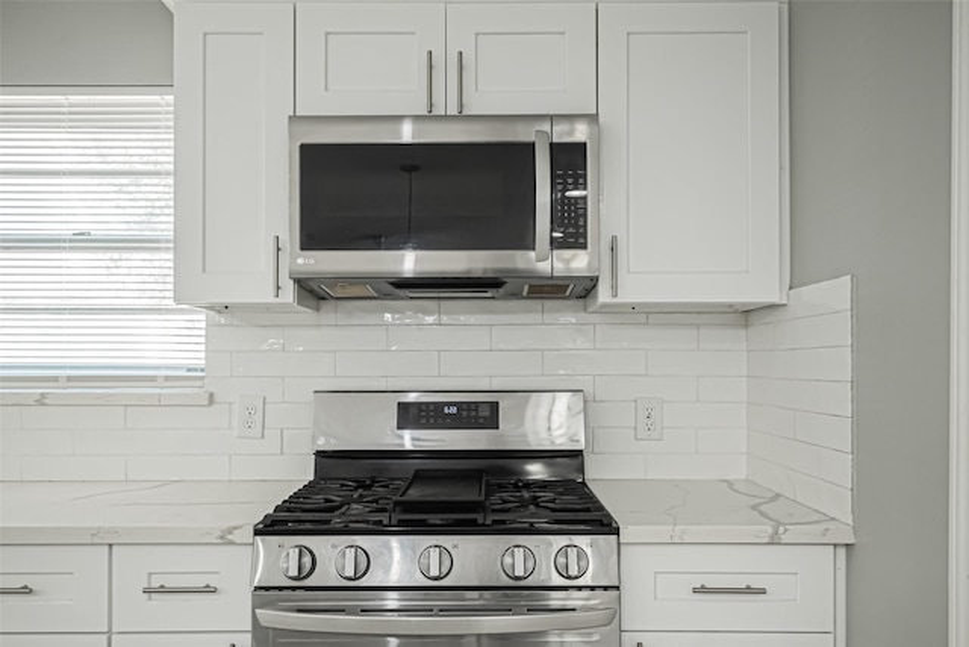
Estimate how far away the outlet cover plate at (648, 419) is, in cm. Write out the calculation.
Opposite edges: (648, 397), (648, 440)
Actual size ≈ 13.0 cm
Apparent size = 440 − 397 = 43 px
Focal length ≈ 840 px
Distance = focal length × actual size / apparent size = 840 × 13.0 / 43 = 254.0 cm
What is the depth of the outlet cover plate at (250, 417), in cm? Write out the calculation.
Opposite edges: (250, 395), (250, 439)
Actual size ≈ 13.3 cm
Apparent size = 439 − 395 = 44 px
Distance = focal length × actual size / apparent size = 840 × 13.3 / 44 = 253.9 cm
